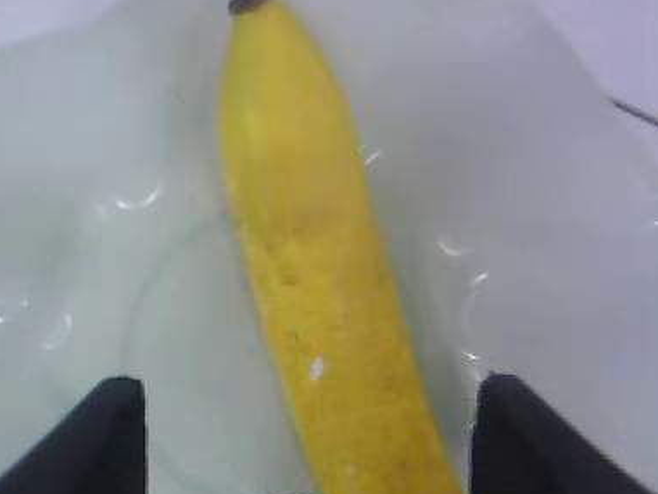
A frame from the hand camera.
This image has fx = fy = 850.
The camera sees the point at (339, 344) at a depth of 0.225 m.
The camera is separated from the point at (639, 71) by 0.283 m.
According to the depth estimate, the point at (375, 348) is 0.229 m from the camera.
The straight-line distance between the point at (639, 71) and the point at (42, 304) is 0.202 m.
